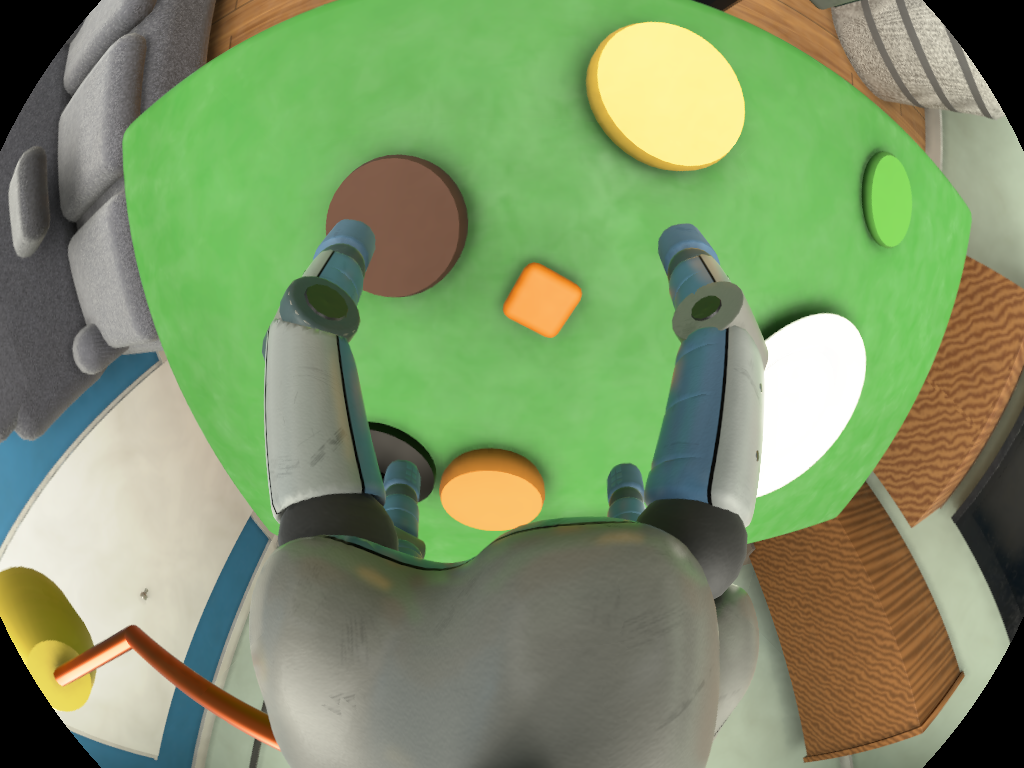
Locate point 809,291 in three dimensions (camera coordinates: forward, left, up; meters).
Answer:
(0.223, -0.279, 0.087)

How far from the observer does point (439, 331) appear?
0.259 metres

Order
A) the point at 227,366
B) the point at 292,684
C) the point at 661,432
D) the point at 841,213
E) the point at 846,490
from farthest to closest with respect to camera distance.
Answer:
the point at 846,490
the point at 227,366
the point at 841,213
the point at 661,432
the point at 292,684

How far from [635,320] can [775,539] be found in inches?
86.75

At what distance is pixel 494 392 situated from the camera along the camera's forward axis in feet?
0.952

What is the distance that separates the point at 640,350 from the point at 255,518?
2.626 metres

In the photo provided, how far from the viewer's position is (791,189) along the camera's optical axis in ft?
0.579

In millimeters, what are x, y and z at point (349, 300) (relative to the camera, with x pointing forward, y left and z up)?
(80, 43, 22)

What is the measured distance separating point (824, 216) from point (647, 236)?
7.40 inches

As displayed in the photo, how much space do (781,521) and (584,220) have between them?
23.74 inches

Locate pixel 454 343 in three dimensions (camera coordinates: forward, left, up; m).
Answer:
(0.265, 0.046, 0.032)

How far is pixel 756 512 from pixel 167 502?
231.5 centimetres

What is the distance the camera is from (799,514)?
0.430 m

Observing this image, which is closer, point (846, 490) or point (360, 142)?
point (360, 142)

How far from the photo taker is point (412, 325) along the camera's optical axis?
0.842ft

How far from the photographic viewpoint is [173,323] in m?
0.248

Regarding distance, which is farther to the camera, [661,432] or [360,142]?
[360,142]

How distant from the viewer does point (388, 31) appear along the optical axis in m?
0.129

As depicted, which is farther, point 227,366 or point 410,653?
point 227,366

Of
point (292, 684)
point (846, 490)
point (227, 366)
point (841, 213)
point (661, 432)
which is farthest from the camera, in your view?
point (846, 490)

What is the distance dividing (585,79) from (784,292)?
0.784 feet

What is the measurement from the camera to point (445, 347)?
267mm

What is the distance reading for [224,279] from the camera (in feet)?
0.744
